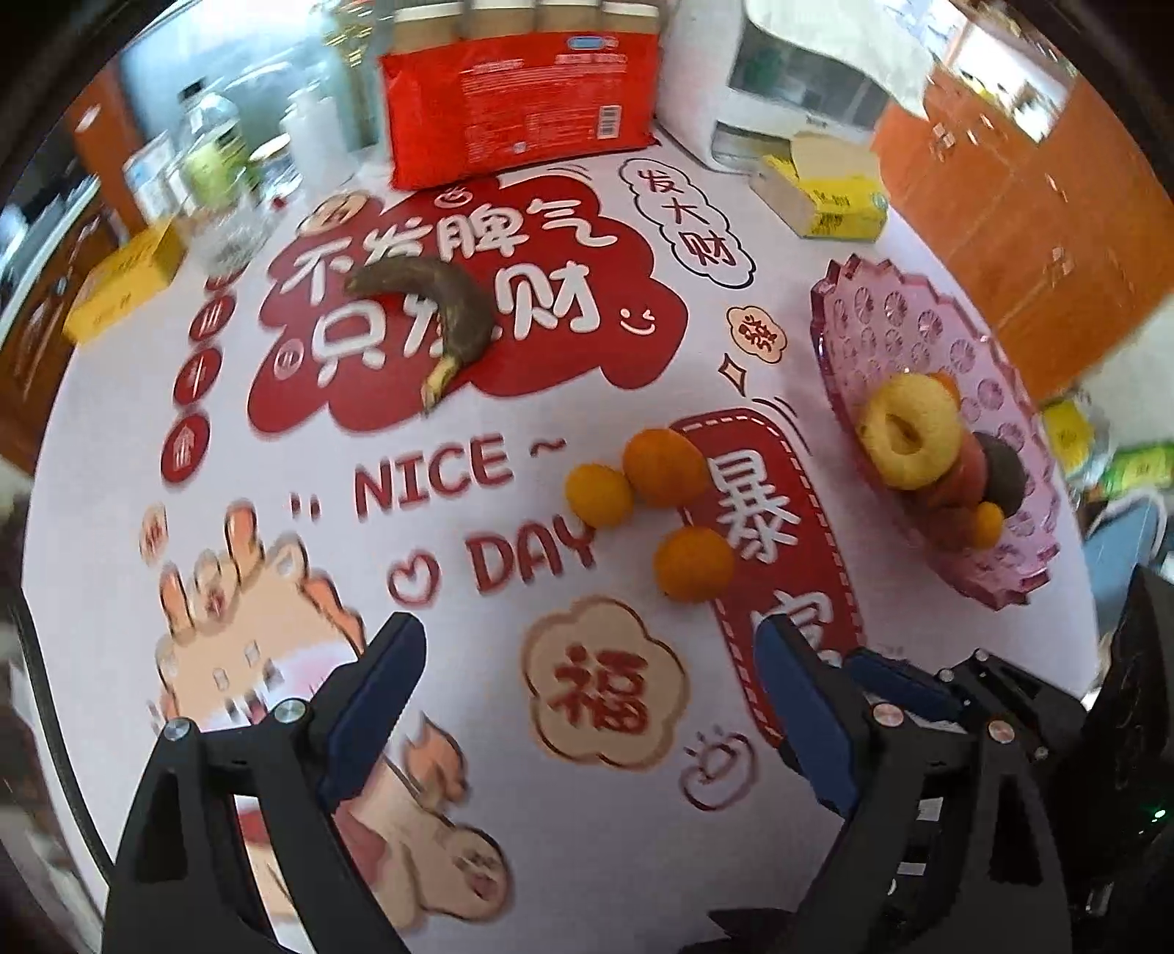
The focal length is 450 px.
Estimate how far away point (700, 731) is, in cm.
20.8
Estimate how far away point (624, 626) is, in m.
0.225
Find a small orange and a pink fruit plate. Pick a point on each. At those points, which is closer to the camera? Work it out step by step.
Small orange: at (695, 558), depth ≈ 21.0 cm
Pink fruit plate: at (882, 323), depth ≈ 28.8 cm
Depths: 21.0 < 28.8
Closer to the camera: small orange
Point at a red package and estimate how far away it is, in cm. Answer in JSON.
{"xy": [503, 120], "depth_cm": 29.8}
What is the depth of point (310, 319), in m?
0.277
